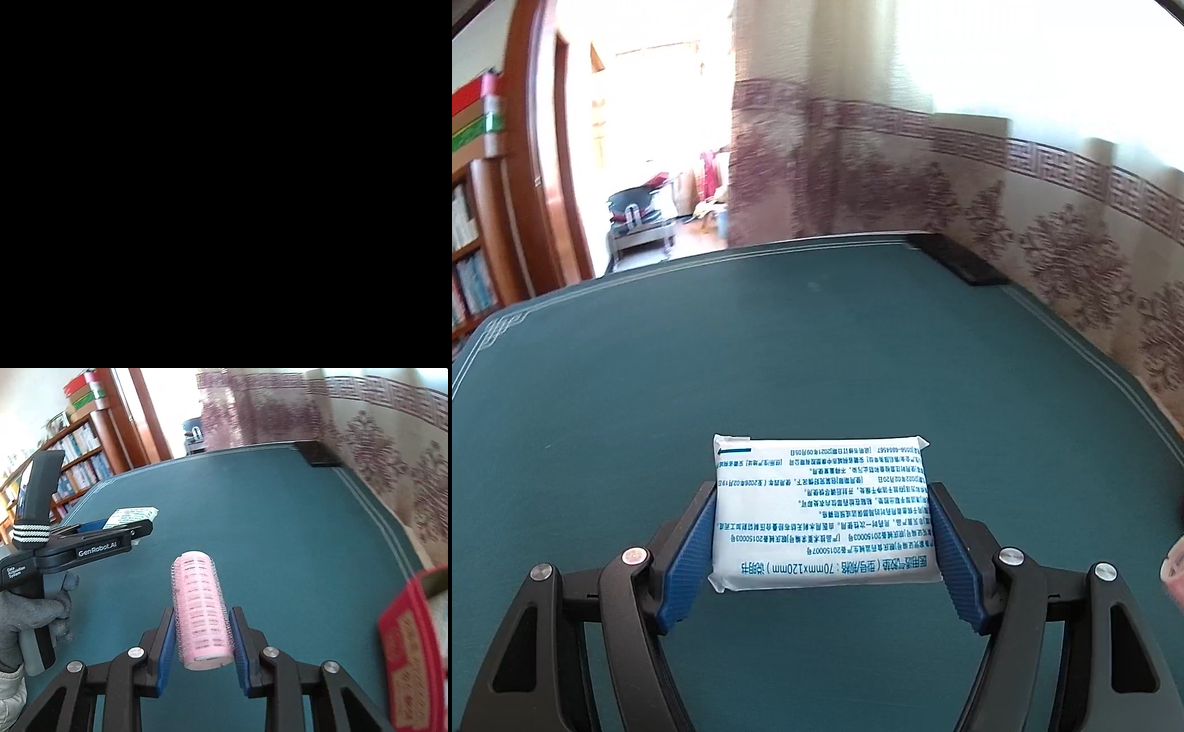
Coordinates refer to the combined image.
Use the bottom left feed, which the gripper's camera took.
In this photo, of the point at (324, 402) and the packet at (132, 515), the one closer to the camera is the packet at (132, 515).
Taking depth into account, the packet at (132, 515) and the point at (254, 509) are one hundred eighty-one millimetres apart.
The camera depth at the point at (252, 631) is ninety-three millimetres.
Measured point to point, the point at (41, 540) and the point at (147, 391) are two thousand five hundred fifteen millimetres apart.
In this photo, of the point at (205, 696) and the point at (41, 540), the one closer to the camera is the point at (41, 540).
Looking at the point at (129, 723) and the point at (147, 391), what sits nearer the lens is the point at (129, 723).
